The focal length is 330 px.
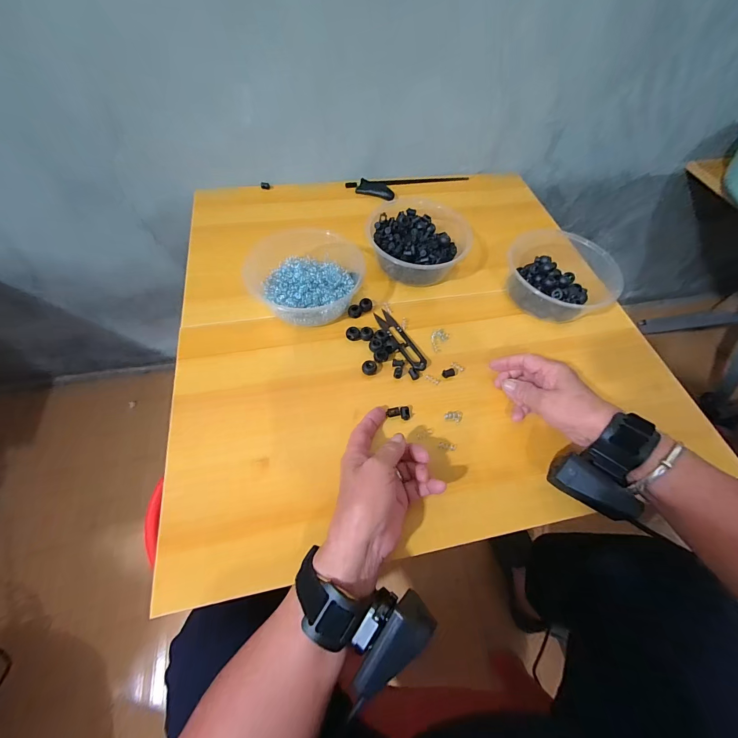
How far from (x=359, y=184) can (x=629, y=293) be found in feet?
3.12

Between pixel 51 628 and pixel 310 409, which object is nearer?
pixel 310 409

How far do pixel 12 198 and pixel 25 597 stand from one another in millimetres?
706

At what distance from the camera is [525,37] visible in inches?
17.97

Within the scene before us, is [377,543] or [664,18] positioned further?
[664,18]

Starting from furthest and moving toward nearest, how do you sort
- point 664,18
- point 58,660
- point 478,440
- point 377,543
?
point 58,660, point 664,18, point 478,440, point 377,543

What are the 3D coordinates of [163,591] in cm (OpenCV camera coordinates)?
(-16.6, 17.9, 26.5)

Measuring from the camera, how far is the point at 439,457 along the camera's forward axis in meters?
0.34

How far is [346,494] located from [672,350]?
1117 mm

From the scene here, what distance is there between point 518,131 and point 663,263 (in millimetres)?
694

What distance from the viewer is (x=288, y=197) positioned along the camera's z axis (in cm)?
55.2

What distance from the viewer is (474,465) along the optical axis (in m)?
0.33

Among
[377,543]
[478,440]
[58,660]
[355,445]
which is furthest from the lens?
[58,660]

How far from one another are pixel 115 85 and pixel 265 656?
64.6 centimetres

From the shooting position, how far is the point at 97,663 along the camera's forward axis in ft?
1.90

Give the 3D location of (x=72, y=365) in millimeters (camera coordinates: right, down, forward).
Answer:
(-736, -9, 814)

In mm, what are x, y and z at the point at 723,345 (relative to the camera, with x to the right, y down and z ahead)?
(997, -66, 923)

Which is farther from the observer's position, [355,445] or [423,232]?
[423,232]

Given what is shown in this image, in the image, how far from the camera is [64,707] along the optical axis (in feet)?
1.75

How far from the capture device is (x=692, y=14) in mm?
462

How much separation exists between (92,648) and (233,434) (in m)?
0.62

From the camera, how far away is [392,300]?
44.1 cm

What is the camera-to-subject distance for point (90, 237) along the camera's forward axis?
587 mm
